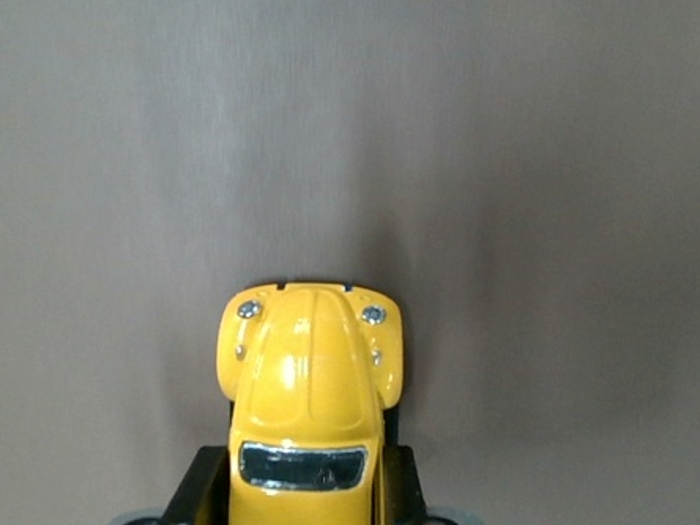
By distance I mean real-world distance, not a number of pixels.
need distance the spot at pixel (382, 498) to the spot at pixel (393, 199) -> approximately 2.9 in
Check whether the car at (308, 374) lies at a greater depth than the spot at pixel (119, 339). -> no
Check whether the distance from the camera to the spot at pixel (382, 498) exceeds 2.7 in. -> yes
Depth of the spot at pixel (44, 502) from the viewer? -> approximately 7.1 in
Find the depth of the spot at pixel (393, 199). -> approximately 6.2 in
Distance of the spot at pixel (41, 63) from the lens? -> approximately 6.1 in
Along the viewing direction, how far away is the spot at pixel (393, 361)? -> approximately 5.9 in
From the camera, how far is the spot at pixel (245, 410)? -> approximately 5.7 in
